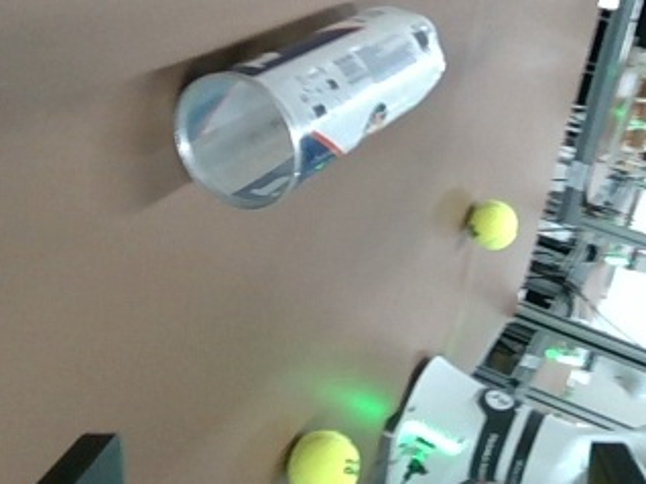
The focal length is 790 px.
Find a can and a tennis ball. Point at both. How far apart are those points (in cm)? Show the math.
Can: at (263, 123), depth ≈ 43.4 cm
Tennis ball: at (326, 458), depth ≈ 72.2 cm
Difference in the image plane ≈ 28.4 cm
Depth difference = 72.2 − 43.4 = 28.8 cm
Straight-line distance = √(difference in the image plane² + depth difference²) = √(28.4² + 28.8²) = 40.4 cm
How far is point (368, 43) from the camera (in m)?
0.507
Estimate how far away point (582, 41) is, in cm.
147.6
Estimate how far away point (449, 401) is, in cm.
108.7
